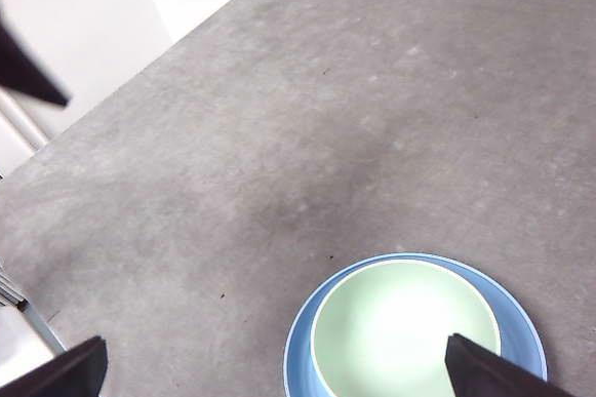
**How far into the scene is the green bowl at pixel (x=385, y=322), counting from the camera (centimetres)? Leave out the unit.**
41.1

**For the green bowl at pixel (x=385, y=322), what's the left/right correction for the gripper (centimetres)? Leave out the unit. Positive means left.**
-9.7

